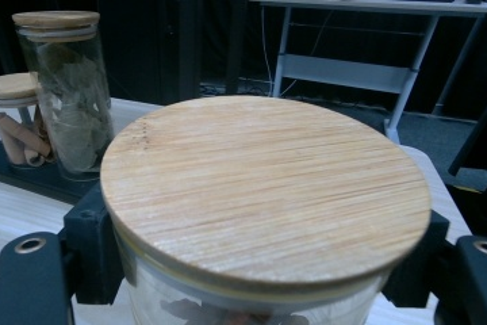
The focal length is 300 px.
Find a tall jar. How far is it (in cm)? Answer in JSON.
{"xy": [58, 39], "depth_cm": 23.4}
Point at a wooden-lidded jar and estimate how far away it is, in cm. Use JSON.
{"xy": [7, 92], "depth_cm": 27.3}
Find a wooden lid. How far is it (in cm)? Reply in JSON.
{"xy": [37, 19], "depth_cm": 22.5}
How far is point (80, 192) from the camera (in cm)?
29.3
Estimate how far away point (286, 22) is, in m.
1.700
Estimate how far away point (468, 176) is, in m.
1.451
